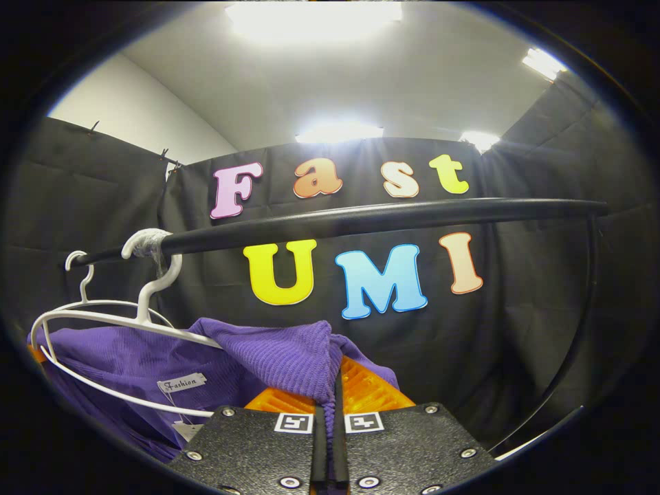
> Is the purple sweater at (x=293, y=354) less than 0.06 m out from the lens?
no
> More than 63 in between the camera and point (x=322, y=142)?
no
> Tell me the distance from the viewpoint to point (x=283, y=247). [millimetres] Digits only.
913
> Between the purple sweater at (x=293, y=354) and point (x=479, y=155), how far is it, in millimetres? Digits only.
1486
